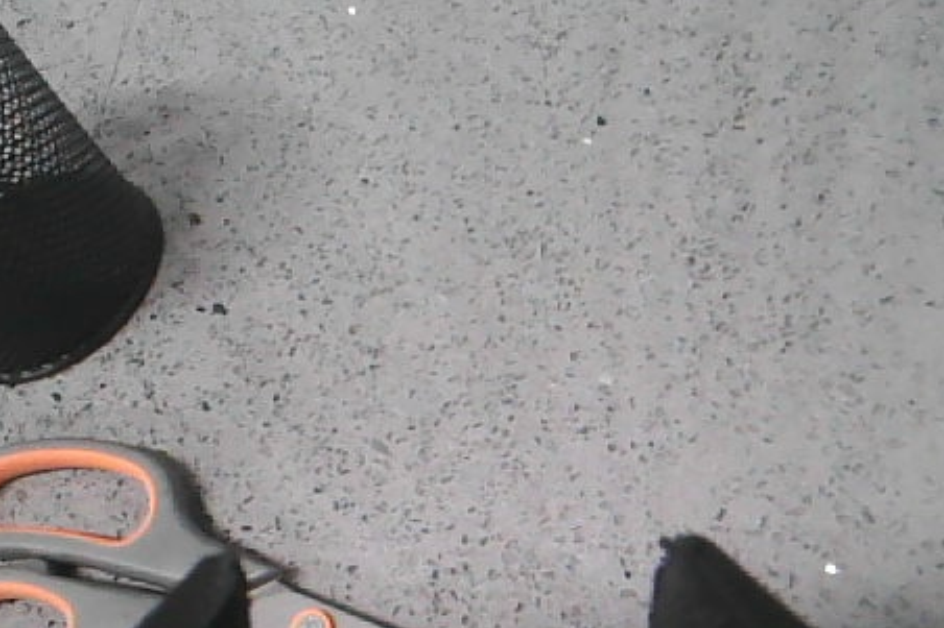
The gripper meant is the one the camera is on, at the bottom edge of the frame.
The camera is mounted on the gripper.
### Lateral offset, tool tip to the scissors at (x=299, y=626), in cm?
My estimate is 4 cm left.

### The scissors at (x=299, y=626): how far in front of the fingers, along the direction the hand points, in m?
0.11 m.

